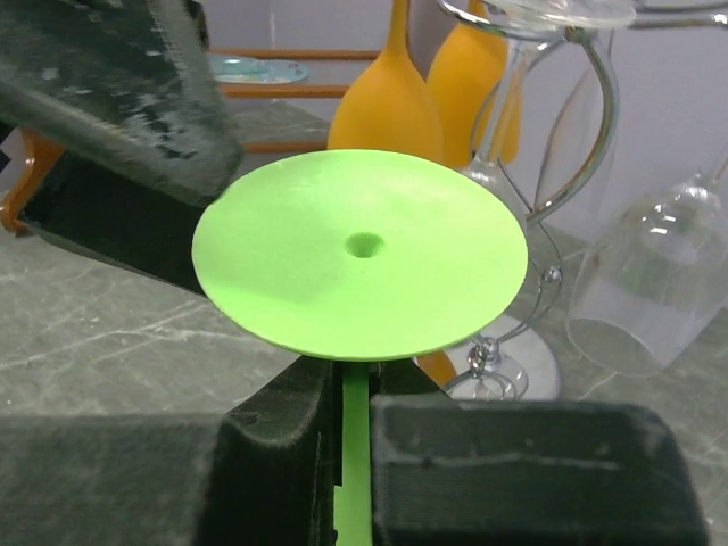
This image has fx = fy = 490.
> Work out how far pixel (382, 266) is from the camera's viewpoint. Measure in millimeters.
109 millimeters
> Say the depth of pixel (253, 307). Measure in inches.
3.9 inches
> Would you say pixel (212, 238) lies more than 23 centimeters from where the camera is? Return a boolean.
false
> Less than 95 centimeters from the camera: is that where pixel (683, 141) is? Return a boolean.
true
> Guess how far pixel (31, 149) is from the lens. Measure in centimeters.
63.2 centimeters
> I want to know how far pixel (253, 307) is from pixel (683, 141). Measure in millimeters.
562 millimeters
